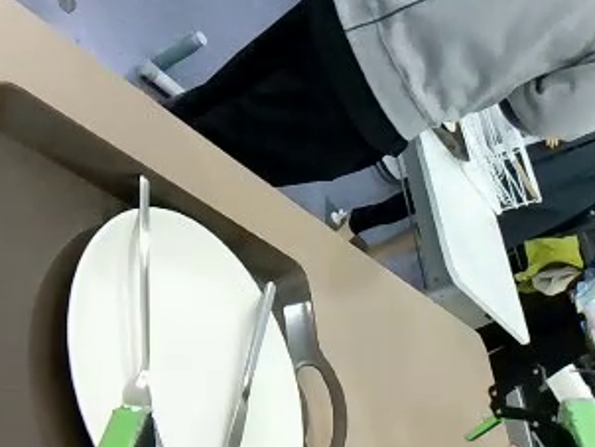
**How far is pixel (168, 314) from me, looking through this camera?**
roughly 514 mm

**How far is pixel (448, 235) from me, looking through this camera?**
roughly 1408 mm

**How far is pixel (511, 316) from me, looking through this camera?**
roughly 1656 mm

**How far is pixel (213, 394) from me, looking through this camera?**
roughly 524 mm

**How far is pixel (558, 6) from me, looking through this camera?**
roughly 1025 mm

